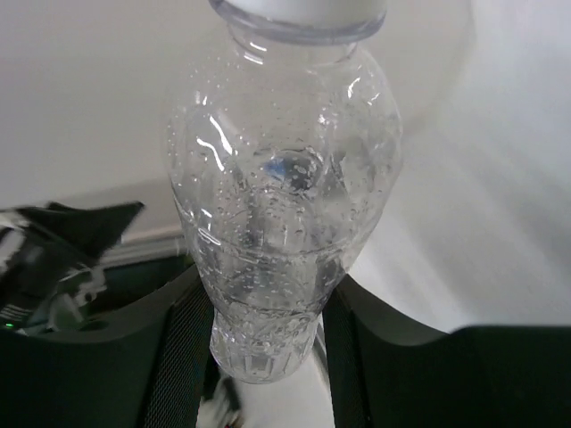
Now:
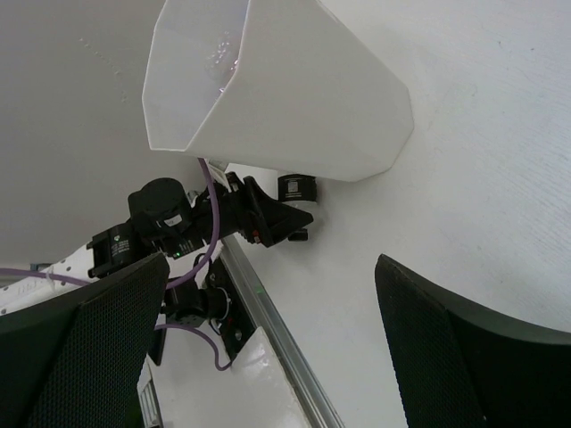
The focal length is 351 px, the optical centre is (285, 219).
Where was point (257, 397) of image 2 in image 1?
[299, 389]
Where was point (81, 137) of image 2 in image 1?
[64, 115]
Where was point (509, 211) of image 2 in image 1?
out of view
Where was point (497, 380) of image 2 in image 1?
on the gripper
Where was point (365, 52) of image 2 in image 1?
out of view
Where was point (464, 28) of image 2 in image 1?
out of view
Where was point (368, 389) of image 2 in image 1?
out of view
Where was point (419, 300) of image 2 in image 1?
on the gripper
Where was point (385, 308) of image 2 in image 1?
on the gripper
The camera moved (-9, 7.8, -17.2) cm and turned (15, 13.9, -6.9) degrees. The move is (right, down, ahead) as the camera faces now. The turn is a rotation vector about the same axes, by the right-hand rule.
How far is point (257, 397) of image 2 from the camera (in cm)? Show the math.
Match in image 1: (299, 389)
Lens distortion: small
With the camera's turn undone = (299, 389) rotated by (-15, -13.9, 6.9) degrees = (175, 525)
Disparity in y = 525 − 397 = 128 px
Pixels from centre = 525 − 219 = 306 px
Depth = (focal length × move down − pixels from centre × move ahead) / disparity = (351 × 7.8 − 306 × (-17.2)) / 128 = (2737.8 − (-5263.2)) / 128 = 8001 / 128 = 62.5 cm
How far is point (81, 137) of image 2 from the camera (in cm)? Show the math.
Match in image 1: (64, 115)
Lens distortion: small
With the camera's turn undone = (64, 115) rotated by (-15, -13.9, 6.9) degrees = (-48, 164)
Disparity in x = -48 − 81 = -129 px
Pixels from centre = -48 − 285 = -333 px
Depth = (focal length × move right − pixels from centre × move ahead) / disparity = (351 × (-9) − (-333) × (-17.2)) / (-129) = (-3159 − 5727.6) / (-129) = -8886.6 / (-129) = 68.9 cm
